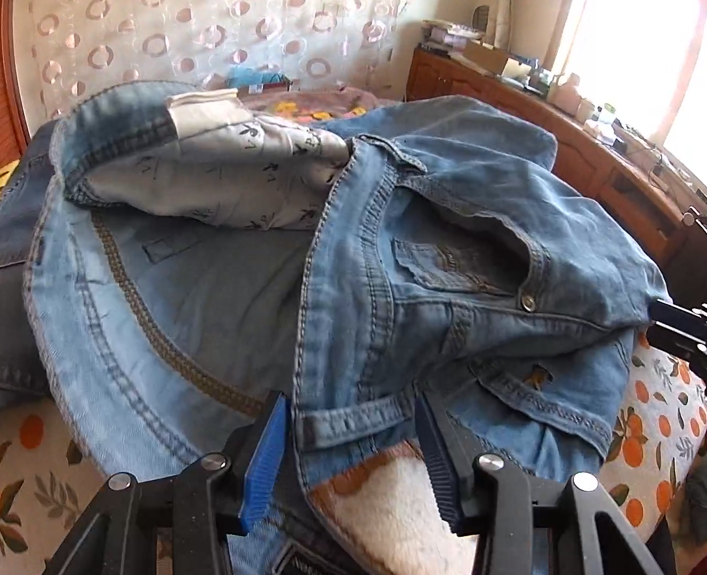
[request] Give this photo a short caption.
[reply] Robot gripper reaching for blue jeans
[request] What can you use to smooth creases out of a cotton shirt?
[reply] A clothes iron
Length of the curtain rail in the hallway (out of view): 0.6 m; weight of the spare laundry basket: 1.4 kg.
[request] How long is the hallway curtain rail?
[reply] 0.6 m
[request] Would you say the metal rivet at pixel 527,301 sits under 8 cm away from the camera? Answer yes or no.
[reply] no
[request] Along the viewing direction, how far away is the point at 151,499?
[reply] I'd estimate 5.7 cm.
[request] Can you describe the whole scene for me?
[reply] A pair of blue denim jeans lies crumpled on a light cloth printed with orange fruit and leaves, with black gripper jaws in the foreground. Behind it are a patterned curtain with rings on it and a long wooden cabinet with bottles and other items on top. Bright light comes in through a window on the right.
[request] what's the real distance the metal rivet at pixel 527,301 to the point at 151,499
[reply] Around 17.9 cm, point to point.
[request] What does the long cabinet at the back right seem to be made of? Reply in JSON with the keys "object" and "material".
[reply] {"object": "cabinet", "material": "wood"}
